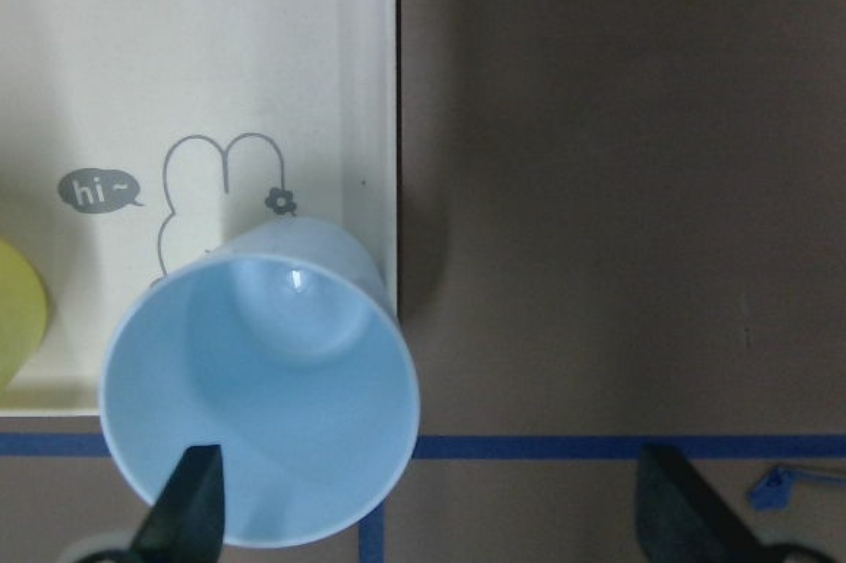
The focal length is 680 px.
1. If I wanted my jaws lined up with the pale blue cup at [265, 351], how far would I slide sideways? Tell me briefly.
55 mm to the left.
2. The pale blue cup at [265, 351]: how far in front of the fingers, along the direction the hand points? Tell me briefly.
About 82 mm.
